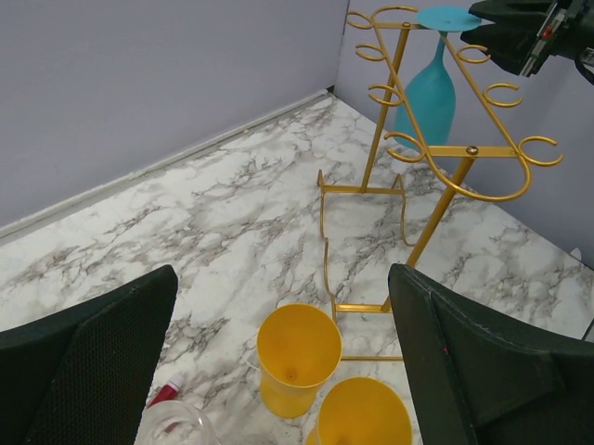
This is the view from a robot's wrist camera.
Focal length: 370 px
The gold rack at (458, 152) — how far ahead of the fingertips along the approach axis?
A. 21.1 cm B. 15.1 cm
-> B
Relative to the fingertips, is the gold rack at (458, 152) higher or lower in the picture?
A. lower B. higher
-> B
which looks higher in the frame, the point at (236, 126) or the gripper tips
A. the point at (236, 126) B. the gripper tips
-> A
